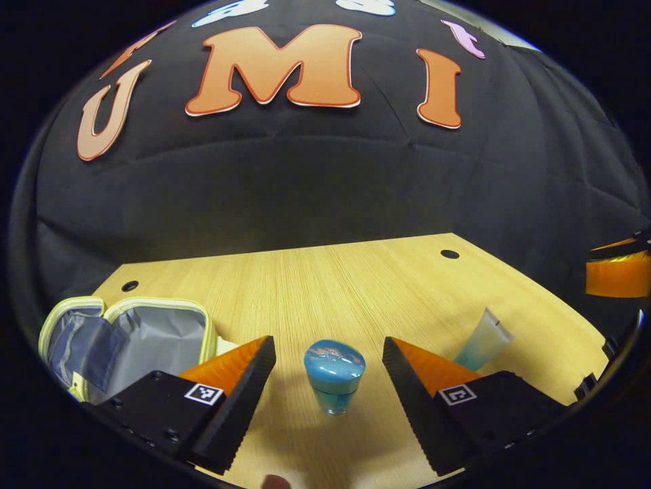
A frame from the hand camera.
Let me know whether the wooden table at 338,286 is farther from the camera than 60 cm.
[a] No
[b] Yes
a
Which is closer to the camera if you compare the spot at 241,214 and the small blue bottle at 333,377?
[a] the small blue bottle at 333,377
[b] the spot at 241,214
a
distance camera the spot at 233,352
[a] 11 cm
[b] 21 cm
a
Which of the spot at 323,369 or the spot at 443,155 is the shorter distance from the camera?
[a] the spot at 323,369
[b] the spot at 443,155
a
